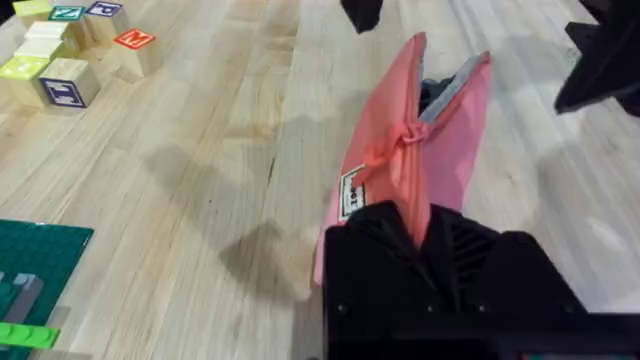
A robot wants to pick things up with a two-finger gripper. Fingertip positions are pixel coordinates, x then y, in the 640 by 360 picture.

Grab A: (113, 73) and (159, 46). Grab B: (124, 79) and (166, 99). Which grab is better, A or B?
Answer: A

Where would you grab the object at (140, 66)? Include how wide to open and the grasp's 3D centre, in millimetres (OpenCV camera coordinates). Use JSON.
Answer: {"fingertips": [[94, 64], [182, 51]], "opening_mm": 83, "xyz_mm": [-179, -128, 368]}

